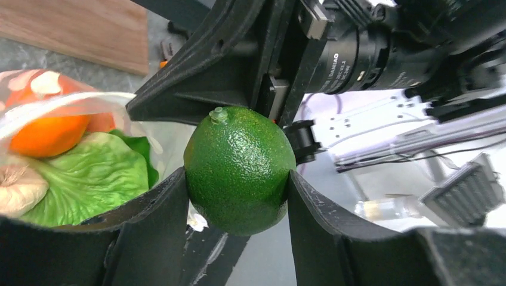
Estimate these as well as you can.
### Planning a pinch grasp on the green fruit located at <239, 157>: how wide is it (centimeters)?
About 5.4 centimeters

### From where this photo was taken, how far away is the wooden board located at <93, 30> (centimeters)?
About 39.7 centimeters

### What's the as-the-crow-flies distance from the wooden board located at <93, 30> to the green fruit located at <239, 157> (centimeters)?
About 41.0 centimeters

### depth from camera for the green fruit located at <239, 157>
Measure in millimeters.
About 122 millimeters

